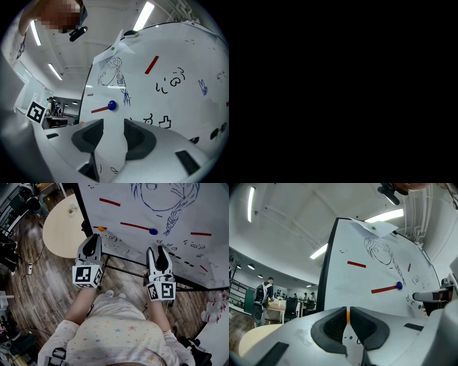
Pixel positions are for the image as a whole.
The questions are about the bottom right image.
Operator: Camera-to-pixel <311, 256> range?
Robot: Around 2.52 m.
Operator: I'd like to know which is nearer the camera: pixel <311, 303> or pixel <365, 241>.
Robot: Pixel <365, 241>.
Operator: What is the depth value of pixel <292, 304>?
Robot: Around 2.15 m.
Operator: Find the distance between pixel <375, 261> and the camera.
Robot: Around 0.21 m.
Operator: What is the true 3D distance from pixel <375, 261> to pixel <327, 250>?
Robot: Around 0.18 m.
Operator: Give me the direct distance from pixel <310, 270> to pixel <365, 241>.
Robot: Around 3.73 m.
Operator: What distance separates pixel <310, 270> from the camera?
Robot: Around 3.40 m.
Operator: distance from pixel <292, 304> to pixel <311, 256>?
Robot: Around 2.28 m.
